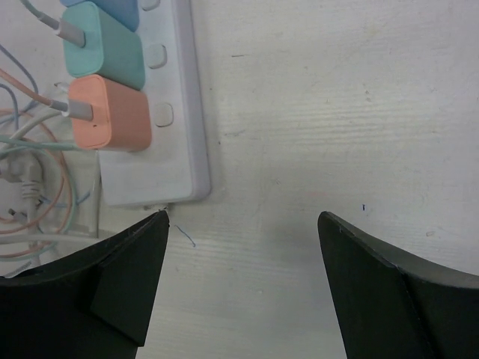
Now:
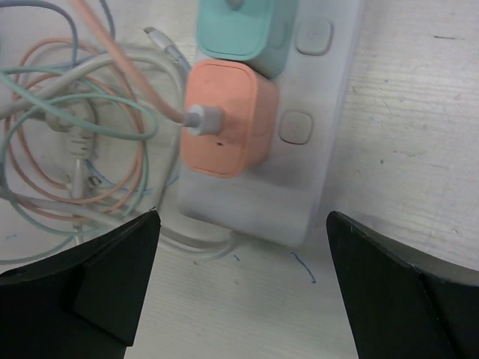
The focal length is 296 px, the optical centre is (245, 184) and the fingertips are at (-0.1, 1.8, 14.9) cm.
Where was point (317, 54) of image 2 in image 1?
[161, 66]
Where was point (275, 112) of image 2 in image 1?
[147, 109]
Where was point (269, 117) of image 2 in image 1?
[138, 110]
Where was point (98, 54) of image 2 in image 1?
[31, 117]
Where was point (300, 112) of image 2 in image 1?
[162, 104]
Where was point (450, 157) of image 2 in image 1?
[259, 130]
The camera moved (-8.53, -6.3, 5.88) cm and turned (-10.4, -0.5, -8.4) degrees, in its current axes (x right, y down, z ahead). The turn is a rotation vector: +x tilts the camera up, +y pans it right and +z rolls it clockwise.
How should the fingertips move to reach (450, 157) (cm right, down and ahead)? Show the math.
Same point in image 1: (259, 130)
Lens distortion: small
Without the rotation = (259, 130) rotated by (10.4, 0.5, 8.4) degrees = (275, 75)
Disparity in x = 275 - 450 = -175 px
Pixels from centre = 275 - 245 = 30 px
Depth = (focal length × move right - pixels from centre × move ahead) / disparity = (296 × (-8.53) - 30 × 5.88) / (-175) = (-2524.88 - 176.4) / (-175) = -2701.28 / (-175) = 15.4 cm
Right of the camera = (x - centre x) × depth / focal length = (450 - 245) × 15.4 / 296 = 10.7 cm
Down from the camera = (y - centre y) × depth / focal length = (157 - 184) × 15.4 / 296 = -1.4 cm
Offset = (right, down, depth) - fingertips = (10.7, -1.4, 15.4) - (-0.1, 1.8, 14.9) = (10.8, -3.2, 0.5) cm
Between the fingers? no
